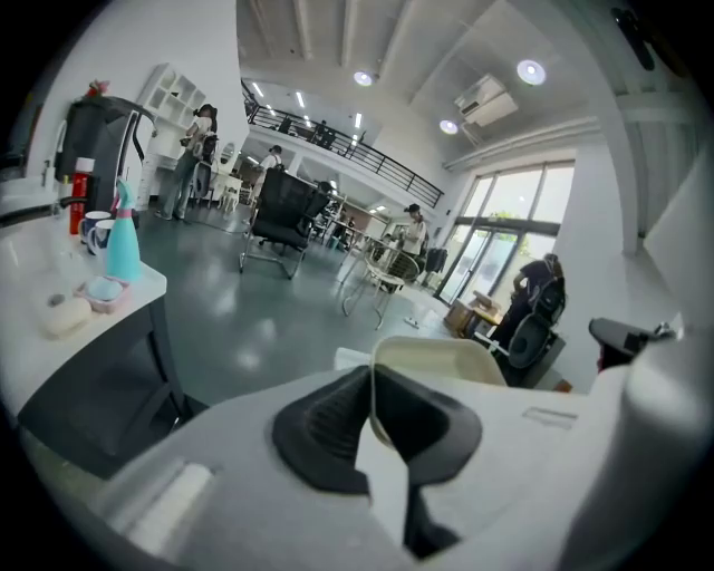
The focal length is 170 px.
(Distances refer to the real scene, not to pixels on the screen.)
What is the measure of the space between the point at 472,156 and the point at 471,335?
4902mm

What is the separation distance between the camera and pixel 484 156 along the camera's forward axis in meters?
3.396

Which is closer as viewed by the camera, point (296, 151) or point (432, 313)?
point (432, 313)

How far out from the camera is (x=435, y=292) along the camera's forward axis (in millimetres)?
4544

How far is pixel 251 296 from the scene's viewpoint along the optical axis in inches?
41.71

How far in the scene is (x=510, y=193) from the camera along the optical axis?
122.02 inches

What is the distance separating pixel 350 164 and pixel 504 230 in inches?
177.15

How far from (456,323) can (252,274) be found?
116.35 inches

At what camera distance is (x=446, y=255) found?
4340 mm

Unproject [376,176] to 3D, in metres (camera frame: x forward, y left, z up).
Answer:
(4.655, -0.395, 3.231)

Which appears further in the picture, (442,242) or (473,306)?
(442,242)

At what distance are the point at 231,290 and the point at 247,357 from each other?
1.893ft

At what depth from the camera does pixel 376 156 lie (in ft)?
14.917

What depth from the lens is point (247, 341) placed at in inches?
28.72

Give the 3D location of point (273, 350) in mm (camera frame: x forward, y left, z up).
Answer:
(775, 464, -357)

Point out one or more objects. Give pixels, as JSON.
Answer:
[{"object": "teal bottle", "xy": [123, 242]}, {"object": "white-topped side table", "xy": [28, 335]}, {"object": "cream soap dish", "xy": [446, 361]}]

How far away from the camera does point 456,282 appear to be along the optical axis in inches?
159.90

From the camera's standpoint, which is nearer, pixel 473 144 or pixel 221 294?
pixel 221 294
